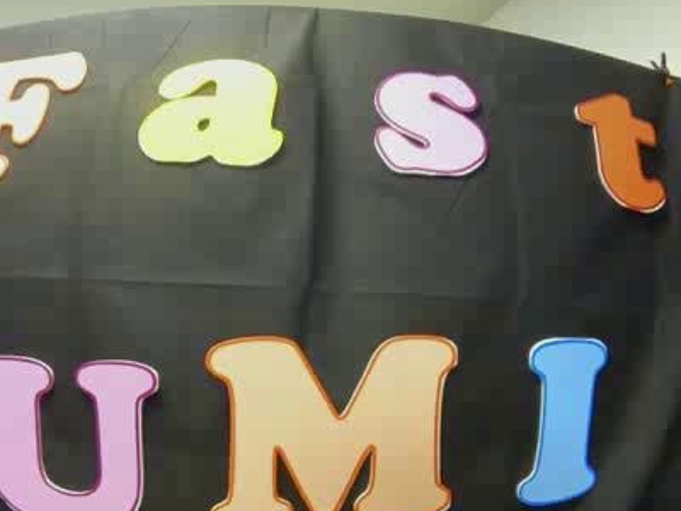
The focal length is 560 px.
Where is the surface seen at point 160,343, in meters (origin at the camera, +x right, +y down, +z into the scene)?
(-0.251, 0.135, 0.721)

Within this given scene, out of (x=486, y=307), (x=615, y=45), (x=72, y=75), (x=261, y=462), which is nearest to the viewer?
(x=261, y=462)

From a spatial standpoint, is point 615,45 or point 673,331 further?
point 615,45

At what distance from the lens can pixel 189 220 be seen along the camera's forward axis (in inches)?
31.10

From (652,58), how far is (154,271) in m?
1.144

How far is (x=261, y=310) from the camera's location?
75.3cm

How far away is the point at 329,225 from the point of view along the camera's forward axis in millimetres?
810

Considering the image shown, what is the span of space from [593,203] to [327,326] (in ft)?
1.712

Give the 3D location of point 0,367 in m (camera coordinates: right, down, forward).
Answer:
(-0.497, 0.168, 0.671)

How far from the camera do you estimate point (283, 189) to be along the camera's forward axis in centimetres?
82.2

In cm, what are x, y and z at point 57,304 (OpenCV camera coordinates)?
(-41.5, 6.8, 72.2)

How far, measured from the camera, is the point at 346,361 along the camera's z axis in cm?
74.7

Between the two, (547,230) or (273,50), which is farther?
(273,50)

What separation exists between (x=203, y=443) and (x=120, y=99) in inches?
26.71

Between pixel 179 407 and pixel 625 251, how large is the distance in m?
0.782

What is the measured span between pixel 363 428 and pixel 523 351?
10.99 inches

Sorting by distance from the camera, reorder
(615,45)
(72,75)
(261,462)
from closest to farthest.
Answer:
1. (261,462)
2. (72,75)
3. (615,45)

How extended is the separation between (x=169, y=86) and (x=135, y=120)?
0.327ft

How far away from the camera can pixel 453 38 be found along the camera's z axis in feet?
3.243

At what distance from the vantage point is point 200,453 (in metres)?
0.682

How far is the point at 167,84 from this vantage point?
2.957 ft

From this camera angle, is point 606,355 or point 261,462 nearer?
point 261,462

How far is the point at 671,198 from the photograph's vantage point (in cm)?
88.6
